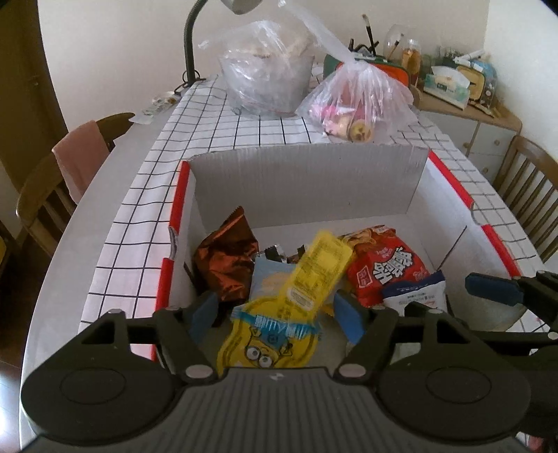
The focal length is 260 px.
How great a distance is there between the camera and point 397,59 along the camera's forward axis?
651mm

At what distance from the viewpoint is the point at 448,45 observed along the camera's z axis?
0.678 m

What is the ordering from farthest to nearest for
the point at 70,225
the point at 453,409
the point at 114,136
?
the point at 114,136, the point at 70,225, the point at 453,409

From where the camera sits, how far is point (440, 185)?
0.801 ft

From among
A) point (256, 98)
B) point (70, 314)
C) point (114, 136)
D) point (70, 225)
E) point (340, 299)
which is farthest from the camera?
point (114, 136)

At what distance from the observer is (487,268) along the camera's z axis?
18.0 cm

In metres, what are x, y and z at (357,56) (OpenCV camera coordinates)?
(0.174, -0.377, 0.450)

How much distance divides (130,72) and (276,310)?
965 mm

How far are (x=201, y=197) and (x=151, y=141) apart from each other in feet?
1.057

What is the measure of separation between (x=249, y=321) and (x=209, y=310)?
3.1 cm

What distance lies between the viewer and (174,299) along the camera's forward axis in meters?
0.156

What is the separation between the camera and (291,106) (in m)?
0.517

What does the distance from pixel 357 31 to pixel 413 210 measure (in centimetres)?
77.3

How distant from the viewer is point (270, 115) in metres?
0.534

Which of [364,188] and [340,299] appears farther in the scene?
[364,188]

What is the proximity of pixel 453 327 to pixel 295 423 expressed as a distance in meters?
0.067

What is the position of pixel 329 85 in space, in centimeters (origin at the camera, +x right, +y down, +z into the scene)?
(10.1, -27.5, 42.8)

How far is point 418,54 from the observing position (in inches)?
22.93

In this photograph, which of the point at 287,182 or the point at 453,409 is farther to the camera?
the point at 287,182

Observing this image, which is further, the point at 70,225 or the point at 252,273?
the point at 70,225

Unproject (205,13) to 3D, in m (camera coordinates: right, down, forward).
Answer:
(-0.229, -0.705, 0.598)

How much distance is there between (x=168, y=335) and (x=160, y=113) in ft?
2.217

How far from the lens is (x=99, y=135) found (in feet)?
1.805
